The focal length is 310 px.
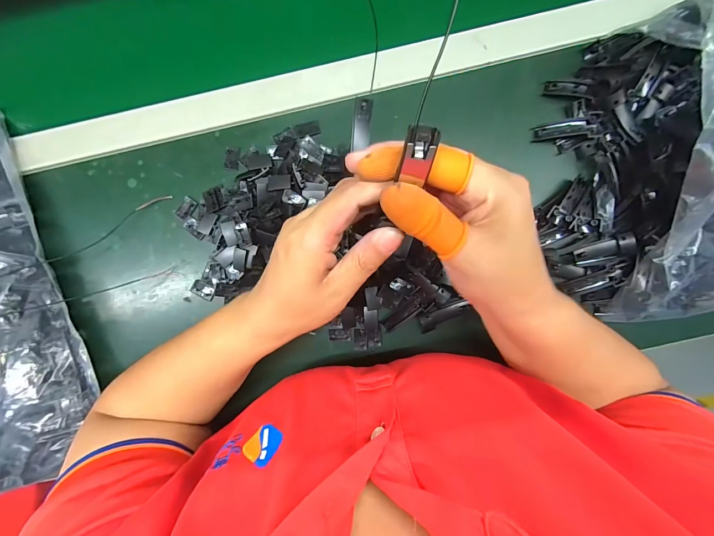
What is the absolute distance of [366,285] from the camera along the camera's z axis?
349mm

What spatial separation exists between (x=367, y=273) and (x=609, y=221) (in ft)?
0.970

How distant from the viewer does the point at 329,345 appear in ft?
1.165

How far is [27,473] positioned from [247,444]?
27.2 centimetres

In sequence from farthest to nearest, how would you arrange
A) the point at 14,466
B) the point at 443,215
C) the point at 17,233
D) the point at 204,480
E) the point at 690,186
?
the point at 17,233 → the point at 14,466 → the point at 690,186 → the point at 204,480 → the point at 443,215

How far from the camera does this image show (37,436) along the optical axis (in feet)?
0.991

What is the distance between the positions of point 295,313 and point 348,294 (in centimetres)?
3.8

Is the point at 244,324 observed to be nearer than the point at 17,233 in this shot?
Yes

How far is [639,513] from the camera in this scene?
146 mm

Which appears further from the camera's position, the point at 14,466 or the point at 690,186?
the point at 14,466

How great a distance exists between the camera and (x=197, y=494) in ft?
0.598

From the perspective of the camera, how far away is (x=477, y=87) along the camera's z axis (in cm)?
34.9

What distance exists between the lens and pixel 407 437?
208 mm

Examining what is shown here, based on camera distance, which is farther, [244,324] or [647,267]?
[647,267]

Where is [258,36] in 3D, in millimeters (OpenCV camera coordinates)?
(-137, -322, 436)

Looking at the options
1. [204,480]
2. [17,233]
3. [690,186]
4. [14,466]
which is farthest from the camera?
[17,233]

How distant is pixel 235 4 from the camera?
16.00 inches

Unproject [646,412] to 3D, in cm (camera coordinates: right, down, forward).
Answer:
(19.2, 9.6, 20.8)

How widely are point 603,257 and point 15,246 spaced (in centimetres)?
63.5

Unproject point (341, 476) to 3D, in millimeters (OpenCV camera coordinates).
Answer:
(-9, 117, 176)

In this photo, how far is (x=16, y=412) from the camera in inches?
11.60

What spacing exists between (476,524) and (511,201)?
6.13 inches

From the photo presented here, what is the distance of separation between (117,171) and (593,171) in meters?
0.533
